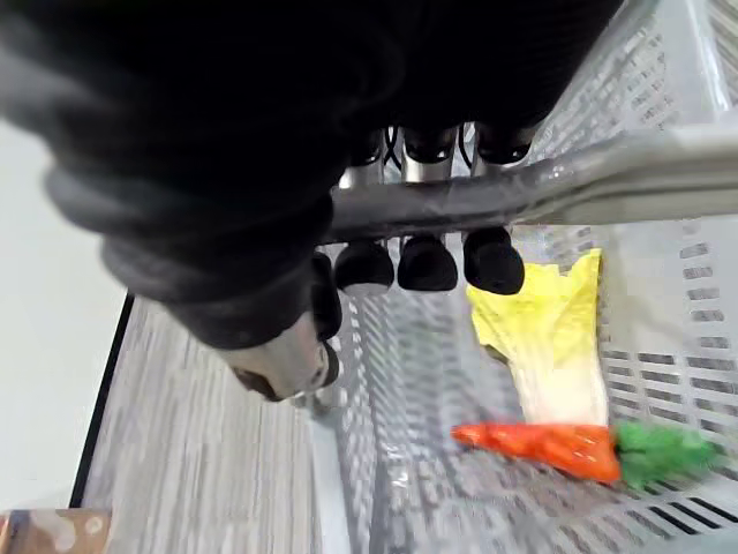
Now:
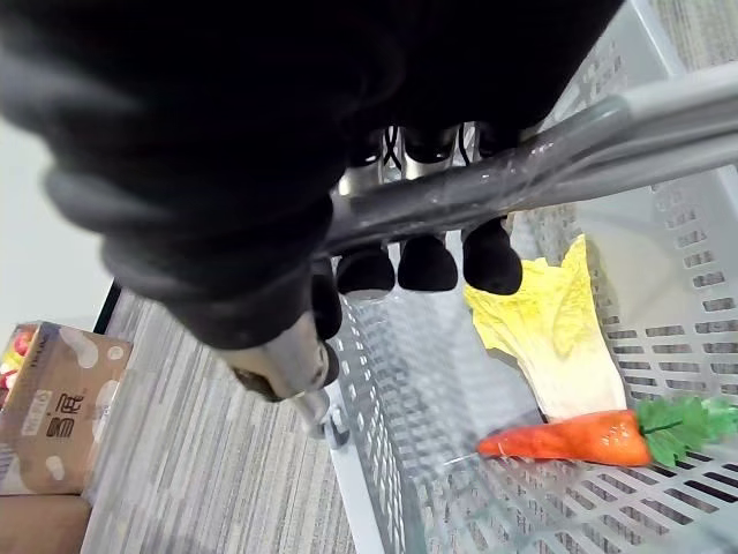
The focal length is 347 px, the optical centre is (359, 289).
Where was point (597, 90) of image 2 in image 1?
hidden
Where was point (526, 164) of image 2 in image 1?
moved
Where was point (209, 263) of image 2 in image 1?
on the gripper
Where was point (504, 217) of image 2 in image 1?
on the gripper
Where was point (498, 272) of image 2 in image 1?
on the gripper
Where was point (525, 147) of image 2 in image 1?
on the gripper
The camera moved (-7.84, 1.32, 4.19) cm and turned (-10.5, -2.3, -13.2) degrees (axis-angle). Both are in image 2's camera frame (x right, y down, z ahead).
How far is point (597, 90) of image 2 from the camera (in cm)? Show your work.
In image 1: hidden, so can't triangulate
Depth by eye ~ 27.7 cm
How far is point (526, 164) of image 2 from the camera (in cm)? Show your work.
In image 1: it moved, so can't triangulate
Depth by eye ~ 8.9 cm
